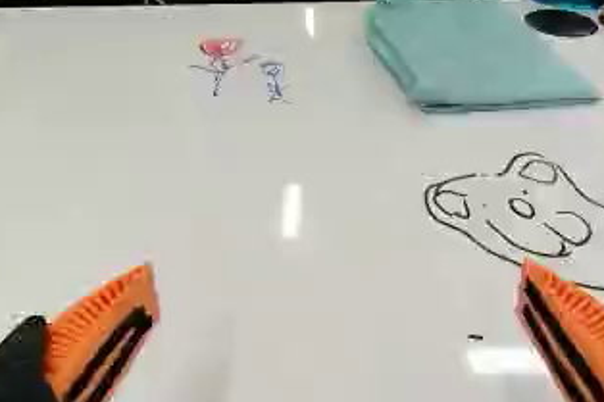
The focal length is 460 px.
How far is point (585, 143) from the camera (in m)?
0.401
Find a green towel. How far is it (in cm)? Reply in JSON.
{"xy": [460, 52], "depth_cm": 50.1}
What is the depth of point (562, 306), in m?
0.146
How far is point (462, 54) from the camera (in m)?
0.498
